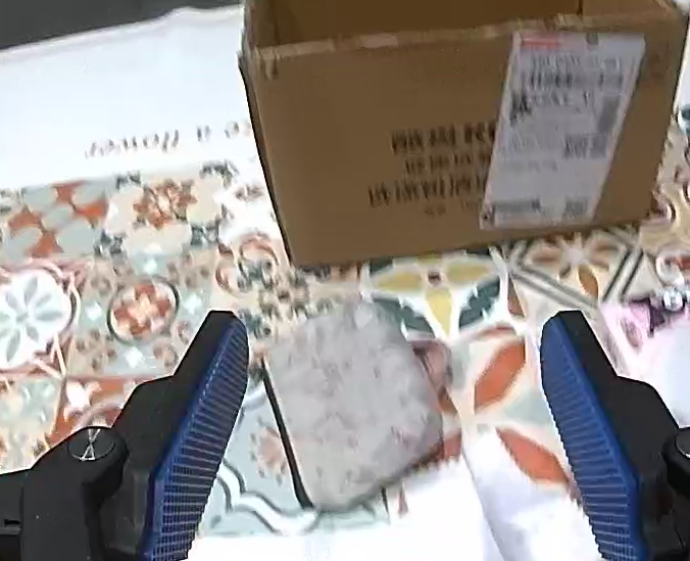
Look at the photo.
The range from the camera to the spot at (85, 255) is 42 cm.
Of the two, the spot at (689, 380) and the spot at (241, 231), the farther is the spot at (241, 231).
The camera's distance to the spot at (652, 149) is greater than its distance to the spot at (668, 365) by 5 cm.
